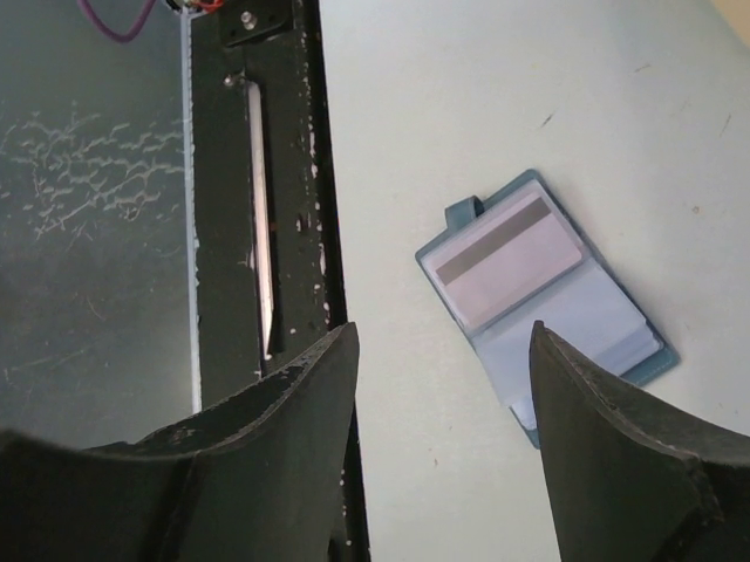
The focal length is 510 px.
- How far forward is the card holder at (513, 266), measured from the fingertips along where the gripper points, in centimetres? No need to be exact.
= 13
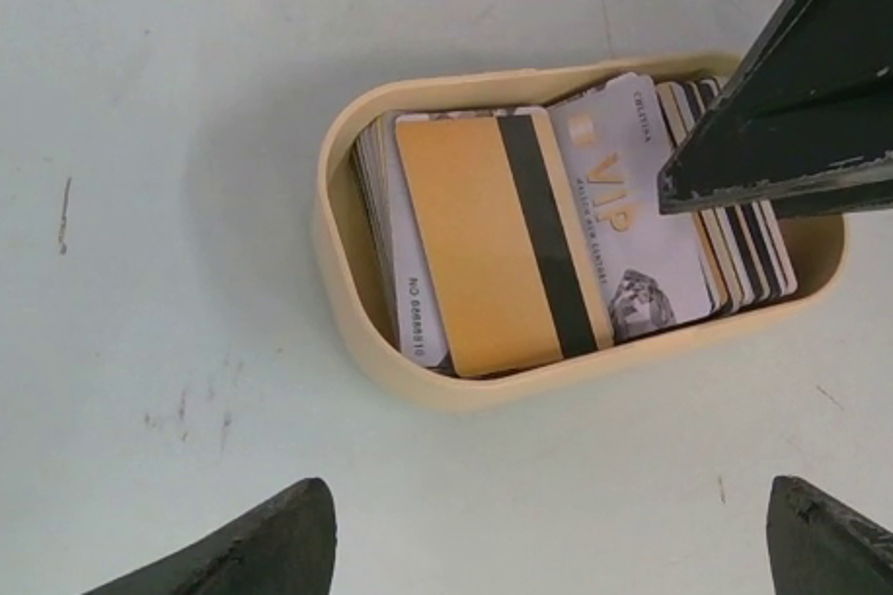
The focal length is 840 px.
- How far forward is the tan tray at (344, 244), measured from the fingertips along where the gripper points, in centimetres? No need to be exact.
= 12
